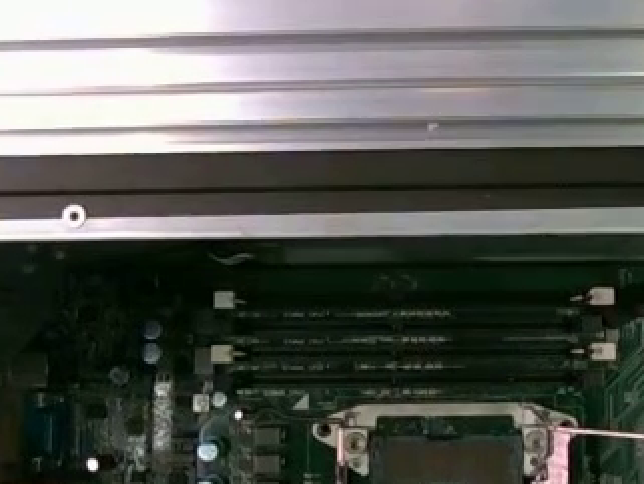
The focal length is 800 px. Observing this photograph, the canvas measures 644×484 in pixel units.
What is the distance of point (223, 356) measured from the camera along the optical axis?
0.31 meters

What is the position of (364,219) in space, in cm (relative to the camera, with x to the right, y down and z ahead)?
(0.9, -0.5, 16.8)

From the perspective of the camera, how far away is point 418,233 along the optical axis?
166mm

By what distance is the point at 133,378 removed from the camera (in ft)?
1.06

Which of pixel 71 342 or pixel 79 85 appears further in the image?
pixel 79 85

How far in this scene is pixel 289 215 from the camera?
0.17m

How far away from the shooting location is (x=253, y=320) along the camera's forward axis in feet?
1.04

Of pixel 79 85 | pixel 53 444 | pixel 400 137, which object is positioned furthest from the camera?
pixel 79 85

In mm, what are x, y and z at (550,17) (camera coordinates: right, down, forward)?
(101, -99, 344)

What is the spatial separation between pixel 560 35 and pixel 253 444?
0.710 feet

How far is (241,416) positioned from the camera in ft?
1.03

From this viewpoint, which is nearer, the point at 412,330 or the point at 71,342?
the point at 412,330

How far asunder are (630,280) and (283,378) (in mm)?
142

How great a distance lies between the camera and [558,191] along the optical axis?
0.16 metres

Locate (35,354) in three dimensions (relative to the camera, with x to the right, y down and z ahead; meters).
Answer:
(-0.105, 0.042, 0.306)

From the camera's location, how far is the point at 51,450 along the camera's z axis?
1.047 ft

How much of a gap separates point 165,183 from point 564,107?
21.7 cm

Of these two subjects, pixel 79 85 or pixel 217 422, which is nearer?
pixel 217 422

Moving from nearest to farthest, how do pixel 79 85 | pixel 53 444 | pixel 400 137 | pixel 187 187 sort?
pixel 187 187 < pixel 53 444 < pixel 400 137 < pixel 79 85

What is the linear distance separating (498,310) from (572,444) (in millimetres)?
60

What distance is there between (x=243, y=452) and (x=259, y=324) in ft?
0.17

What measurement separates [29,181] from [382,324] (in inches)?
6.47

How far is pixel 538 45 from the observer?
1.125ft
